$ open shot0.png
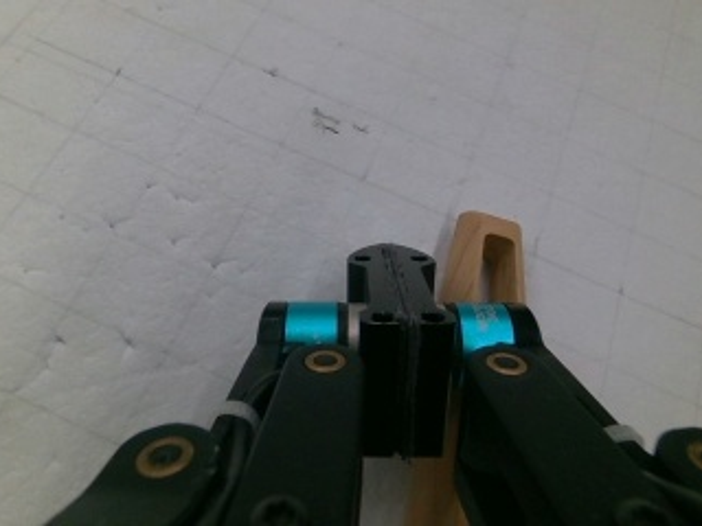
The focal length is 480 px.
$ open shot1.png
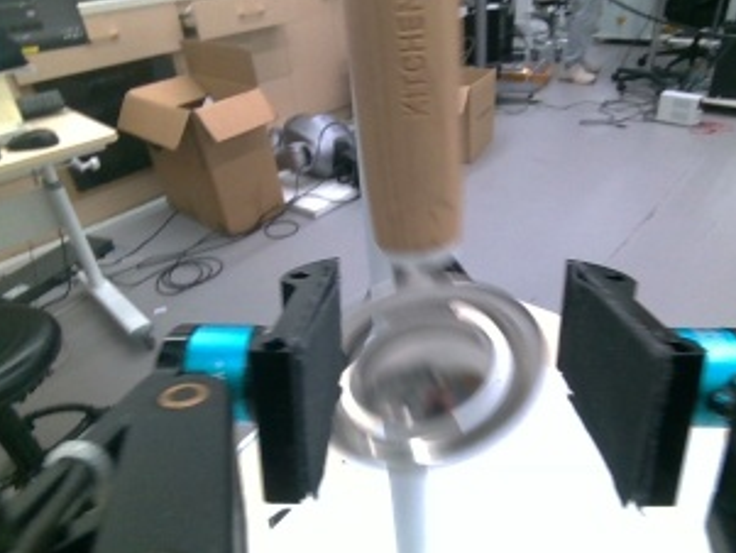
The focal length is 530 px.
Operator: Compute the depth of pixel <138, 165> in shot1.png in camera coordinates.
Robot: about 2.509 m
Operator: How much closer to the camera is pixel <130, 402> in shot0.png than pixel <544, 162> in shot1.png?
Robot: 2.467 m
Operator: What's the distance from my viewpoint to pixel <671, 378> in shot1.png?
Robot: about 0.070 m
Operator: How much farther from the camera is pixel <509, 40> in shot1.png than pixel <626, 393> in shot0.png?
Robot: 3.938 m
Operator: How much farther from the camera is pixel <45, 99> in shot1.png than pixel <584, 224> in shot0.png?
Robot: 1.393 m
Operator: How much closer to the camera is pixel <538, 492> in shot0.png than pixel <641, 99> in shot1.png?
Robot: 3.224 m
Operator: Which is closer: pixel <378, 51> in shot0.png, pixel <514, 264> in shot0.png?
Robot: pixel <514, 264> in shot0.png
